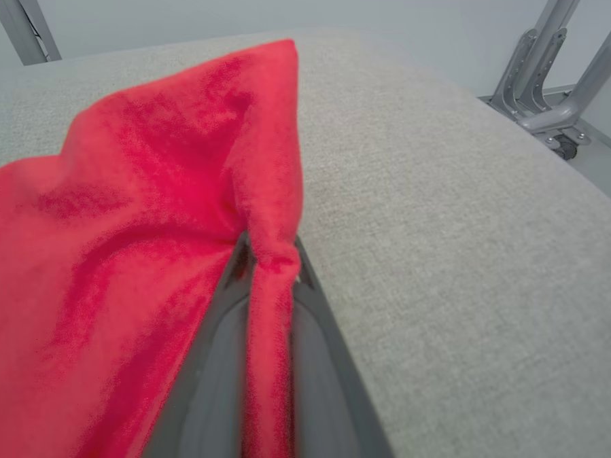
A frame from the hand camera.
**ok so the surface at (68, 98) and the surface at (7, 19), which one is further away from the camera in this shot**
the surface at (7, 19)

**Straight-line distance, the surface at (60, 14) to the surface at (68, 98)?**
around 42.9 cm

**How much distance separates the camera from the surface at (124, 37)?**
around 52.7 cm

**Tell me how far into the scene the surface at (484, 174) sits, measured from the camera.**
around 19.4 cm

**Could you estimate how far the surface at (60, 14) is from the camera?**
around 47.1 cm

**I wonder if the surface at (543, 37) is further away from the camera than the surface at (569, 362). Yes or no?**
yes

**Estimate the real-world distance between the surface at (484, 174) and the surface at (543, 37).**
around 80.7 cm

